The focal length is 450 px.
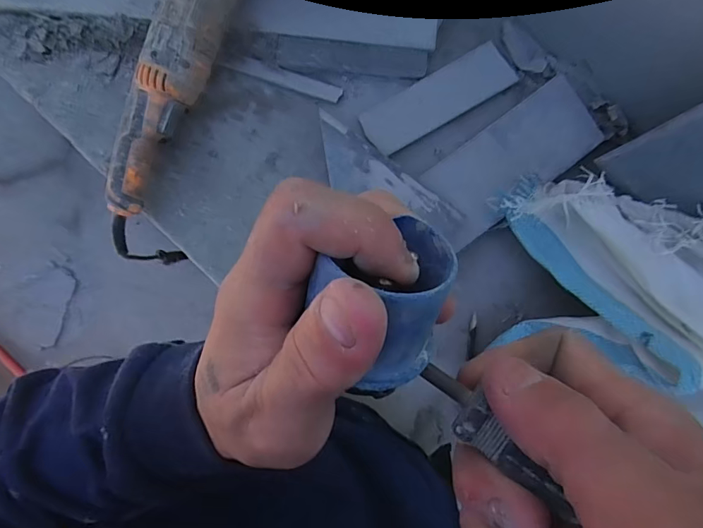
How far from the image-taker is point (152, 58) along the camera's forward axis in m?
0.425

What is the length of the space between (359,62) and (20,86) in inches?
14.72

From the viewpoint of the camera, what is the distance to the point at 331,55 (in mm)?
497

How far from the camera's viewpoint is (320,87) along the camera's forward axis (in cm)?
50.8

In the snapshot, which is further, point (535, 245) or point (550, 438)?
point (535, 245)

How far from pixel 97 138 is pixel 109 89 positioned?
0.055 metres

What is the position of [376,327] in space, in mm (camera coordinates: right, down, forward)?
(6, 16, 113)

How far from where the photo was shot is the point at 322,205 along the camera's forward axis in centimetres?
11.9

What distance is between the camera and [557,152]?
50.2cm

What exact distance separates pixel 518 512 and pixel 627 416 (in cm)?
4.4

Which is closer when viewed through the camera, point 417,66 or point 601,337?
point 601,337

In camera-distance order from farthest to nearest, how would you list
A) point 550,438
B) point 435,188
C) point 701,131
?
point 435,188
point 701,131
point 550,438

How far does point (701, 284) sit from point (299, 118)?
0.423 metres

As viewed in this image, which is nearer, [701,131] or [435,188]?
[701,131]

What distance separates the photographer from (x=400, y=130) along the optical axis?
0.509m

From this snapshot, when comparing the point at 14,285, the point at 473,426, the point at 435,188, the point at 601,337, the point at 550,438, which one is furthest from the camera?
the point at 14,285

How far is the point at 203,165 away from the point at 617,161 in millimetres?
440

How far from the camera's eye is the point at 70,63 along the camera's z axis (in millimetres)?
491

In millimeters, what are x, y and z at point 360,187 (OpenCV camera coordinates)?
(9, -81, 476)

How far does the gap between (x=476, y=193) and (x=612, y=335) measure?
0.198 meters

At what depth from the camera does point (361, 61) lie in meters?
0.499

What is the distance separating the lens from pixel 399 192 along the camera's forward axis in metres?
0.484

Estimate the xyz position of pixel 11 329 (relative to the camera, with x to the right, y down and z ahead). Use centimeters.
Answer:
(-91.9, 17.7, 121.6)
